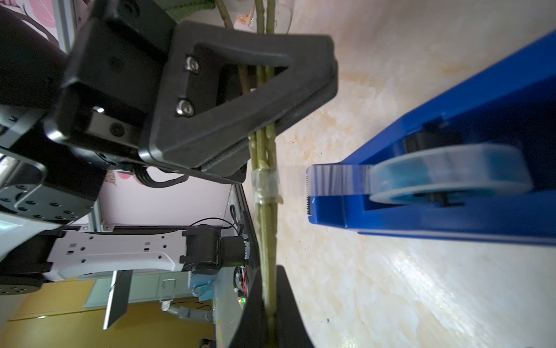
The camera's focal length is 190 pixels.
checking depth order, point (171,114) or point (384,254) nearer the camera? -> Out of point (171,114) and point (384,254), closest to the camera is point (171,114).
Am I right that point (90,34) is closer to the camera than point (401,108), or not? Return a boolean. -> true
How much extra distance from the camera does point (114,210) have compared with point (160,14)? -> Along the optical axis, point (114,210) lies beyond point (160,14) by 57.5 centimetres.
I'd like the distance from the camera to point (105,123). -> Along the camera's viewing axis, point (105,123) is 8.6 centimetres out.
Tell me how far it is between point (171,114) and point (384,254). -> A straight line from point (171,114) to point (384,254) would be 18.6 centimetres long.
